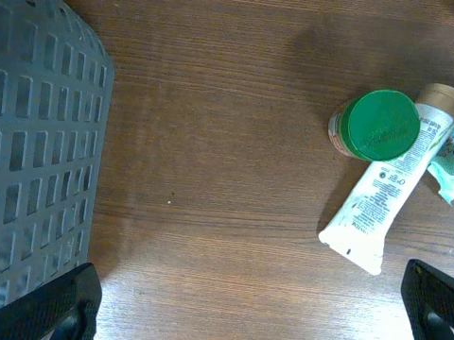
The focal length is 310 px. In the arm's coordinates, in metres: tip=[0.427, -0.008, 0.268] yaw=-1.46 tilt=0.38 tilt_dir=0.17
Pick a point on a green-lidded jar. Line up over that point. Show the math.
Green-lidded jar: pixel (375, 123)
Going straight down, the gripper lands at: (258, 181)
Error right in the picture ≈ 0.107 m
Error up in the picture ≈ 0.064 m
Picture right, in the arm's axes = (cos(yaw), sin(yaw)) = (cos(-1.46), sin(-1.46)) = (0.111, -0.994)
Picture up, in the arm's axes = (-sin(yaw), cos(yaw)) = (0.994, 0.111)
Move = error right × picture right + error up × picture up = 0.107 × (0.111, -0.994) + 0.064 × (0.994, 0.111) = (0.075, -0.099) m
Goal = tip + move = (0.427, -0.008) + (0.075, -0.099) = (0.502, -0.107) m
Length of the move = √(0.075² + (-0.099)²) = 0.124 m
Lined up before the move (within 0.02 m)? 0.124 ≥ 0.02, so no
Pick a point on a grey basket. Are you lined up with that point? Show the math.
Grey basket: pixel (32, 66)
Going straight down, the gripper lands at: (258, 181)
Error right in the picture ≈ -0.150 m
Error up in the picture ≈ 0.094 m
Picture right, in the arm's axes = (cos(yaw), sin(yaw)) = (cos(-1.46), sin(-1.46)) = (0.111, -0.994)
Picture up, in the arm's axes = (-sin(yaw), cos(yaw)) = (0.994, 0.111)
Move = error right × picture right + error up × picture up = -0.150 × (0.111, -0.994) + 0.094 × (0.994, 0.111) = (0.077, 0.160) m
Goal = tip + move = (0.427, -0.008) + (0.077, 0.160) = (0.504, 0.152) m
Length of the move = √(0.077² + 0.160²) = 0.178 m
Lined up (within 0.02 m)? 0.178 ≥ 0.02, so no
